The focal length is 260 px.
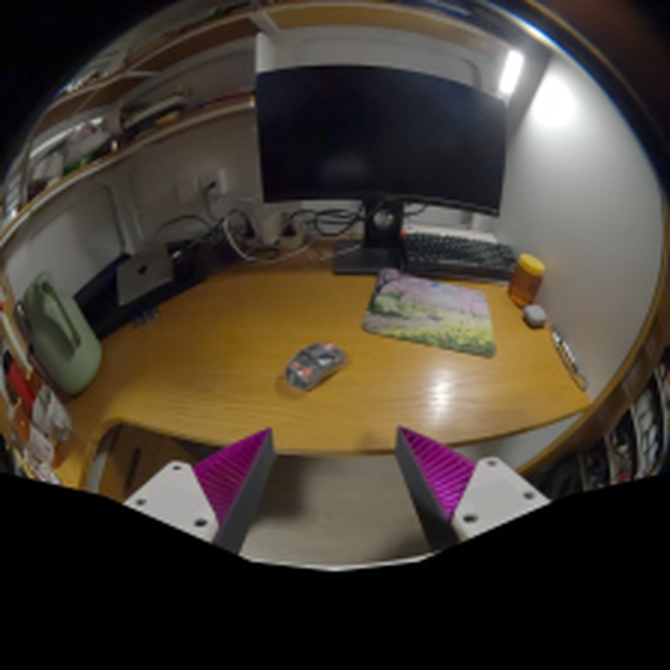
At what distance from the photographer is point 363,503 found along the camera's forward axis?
91.4cm

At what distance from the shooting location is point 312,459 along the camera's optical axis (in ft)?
3.497

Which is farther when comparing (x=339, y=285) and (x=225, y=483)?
(x=339, y=285)

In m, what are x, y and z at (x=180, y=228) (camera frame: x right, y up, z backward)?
(-0.568, 0.387, -0.781)

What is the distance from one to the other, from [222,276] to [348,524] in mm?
1008

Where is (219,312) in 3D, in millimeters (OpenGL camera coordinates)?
(-248, 46, -524)

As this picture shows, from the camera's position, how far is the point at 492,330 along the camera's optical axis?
1.543 feet

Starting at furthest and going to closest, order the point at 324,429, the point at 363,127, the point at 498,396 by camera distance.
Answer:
the point at 363,127 → the point at 498,396 → the point at 324,429

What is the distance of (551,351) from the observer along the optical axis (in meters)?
0.426

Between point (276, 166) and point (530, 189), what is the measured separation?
643mm

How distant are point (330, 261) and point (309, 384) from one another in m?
0.392

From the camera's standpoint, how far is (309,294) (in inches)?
22.11

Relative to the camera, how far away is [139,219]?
2.364 ft

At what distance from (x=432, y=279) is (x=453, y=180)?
250mm

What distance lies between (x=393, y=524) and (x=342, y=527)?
20.8 cm

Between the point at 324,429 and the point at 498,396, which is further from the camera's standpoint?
the point at 498,396

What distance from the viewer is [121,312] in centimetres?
48.1

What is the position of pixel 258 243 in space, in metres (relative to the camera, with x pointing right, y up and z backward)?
(-0.225, 0.265, -0.714)

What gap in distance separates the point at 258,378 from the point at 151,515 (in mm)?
354

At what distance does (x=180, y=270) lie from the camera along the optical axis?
0.573 meters

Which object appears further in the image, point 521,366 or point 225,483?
point 521,366

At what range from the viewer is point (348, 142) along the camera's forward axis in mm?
422

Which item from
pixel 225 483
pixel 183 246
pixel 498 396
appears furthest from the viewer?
pixel 183 246
